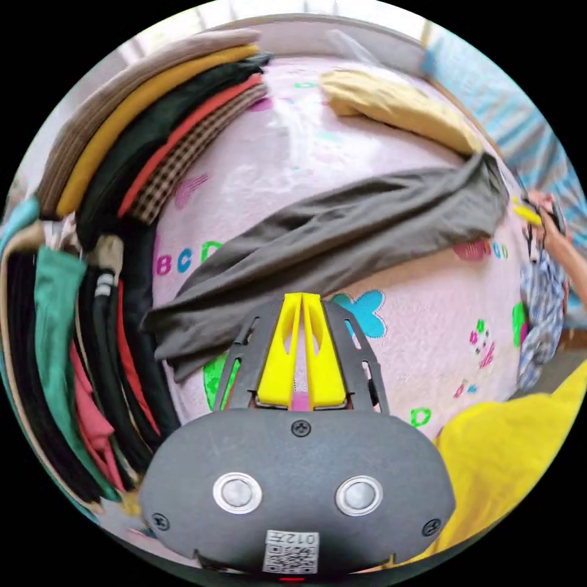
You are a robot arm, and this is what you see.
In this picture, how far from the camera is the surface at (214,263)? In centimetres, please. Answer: 25.1 cm
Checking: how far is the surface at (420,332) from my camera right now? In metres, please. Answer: 0.237 m
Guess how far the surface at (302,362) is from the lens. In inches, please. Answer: 9.7 in
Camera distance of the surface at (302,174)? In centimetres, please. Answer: 27.5 cm
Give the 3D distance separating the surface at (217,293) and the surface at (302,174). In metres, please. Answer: 0.262 m
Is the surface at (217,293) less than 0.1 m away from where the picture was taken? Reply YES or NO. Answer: NO
